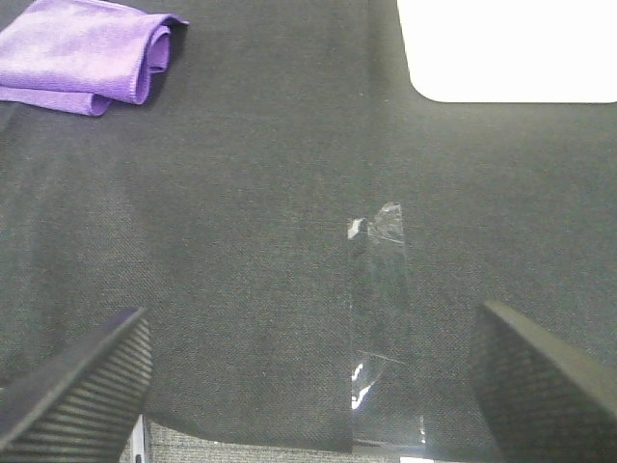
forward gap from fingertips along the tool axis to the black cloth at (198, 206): 10.5 inches.
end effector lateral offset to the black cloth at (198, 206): Left: 3.3 inches.
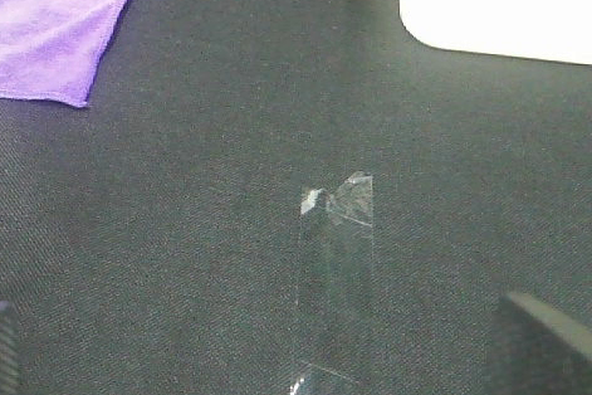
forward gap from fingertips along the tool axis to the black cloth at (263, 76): 12.8 inches.
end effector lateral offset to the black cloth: Right: 0.6 inches.
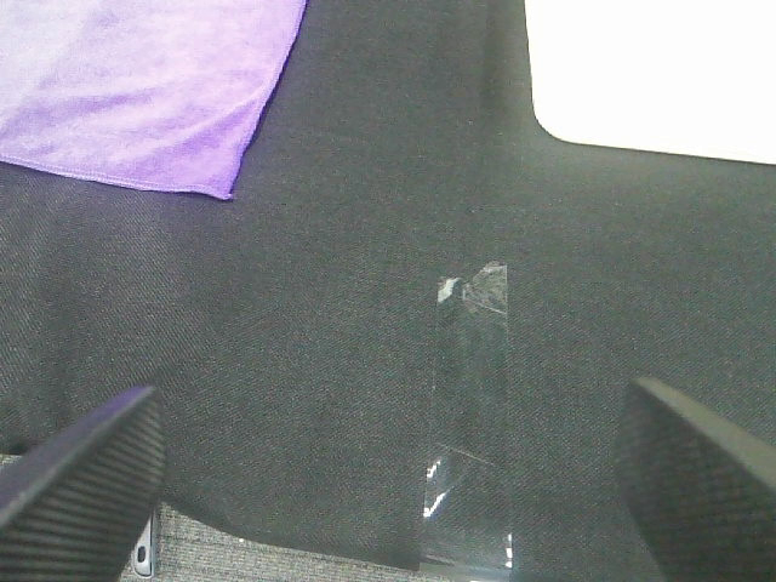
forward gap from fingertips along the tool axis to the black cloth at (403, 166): 12.8 inches.
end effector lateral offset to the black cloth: Right: 0.7 inches.
